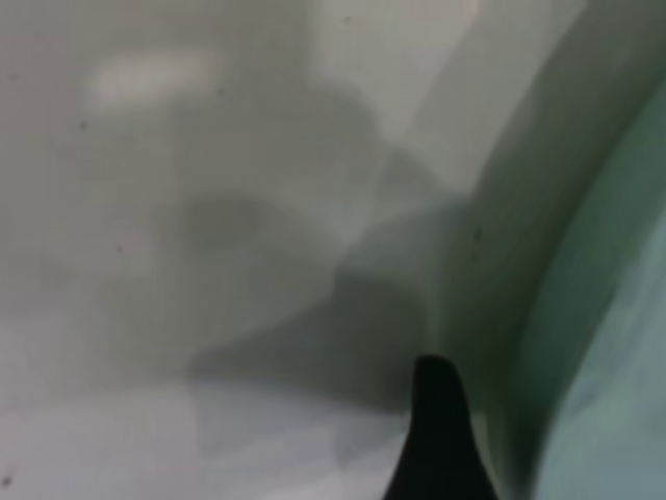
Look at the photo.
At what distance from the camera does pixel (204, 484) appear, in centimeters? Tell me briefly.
The depth is 12.2 cm.
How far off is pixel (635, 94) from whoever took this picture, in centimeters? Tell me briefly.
Looks like 12.0 cm.
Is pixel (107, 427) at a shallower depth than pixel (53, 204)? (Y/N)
N
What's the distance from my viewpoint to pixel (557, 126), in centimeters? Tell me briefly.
Looks like 11.7 cm.
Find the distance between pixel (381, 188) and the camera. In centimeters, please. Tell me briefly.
Its depth is about 10.9 cm.
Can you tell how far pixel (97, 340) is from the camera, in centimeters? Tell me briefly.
Maybe 10.1 cm.
